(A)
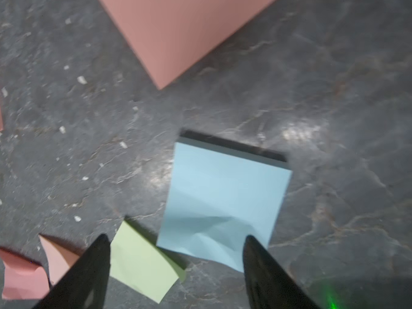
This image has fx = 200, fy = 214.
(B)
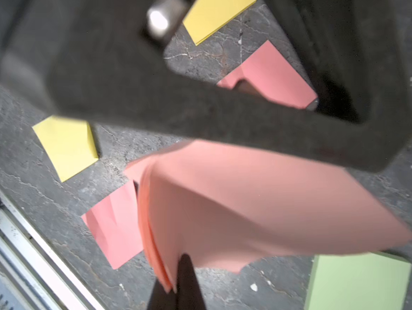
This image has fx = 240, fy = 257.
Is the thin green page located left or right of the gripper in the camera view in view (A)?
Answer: Left
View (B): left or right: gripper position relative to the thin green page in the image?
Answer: Left
